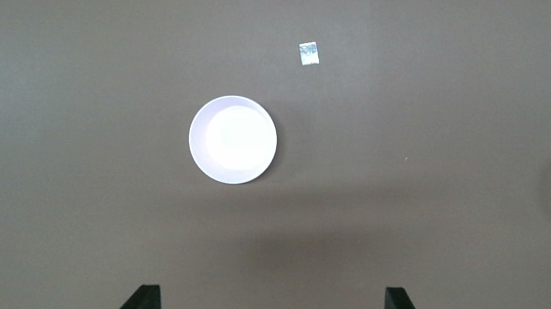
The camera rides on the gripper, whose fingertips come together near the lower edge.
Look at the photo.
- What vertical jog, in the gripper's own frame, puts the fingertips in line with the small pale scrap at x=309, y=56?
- up 6.4in
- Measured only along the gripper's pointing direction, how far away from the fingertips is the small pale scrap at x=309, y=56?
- 15.1in
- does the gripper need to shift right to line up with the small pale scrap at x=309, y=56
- yes
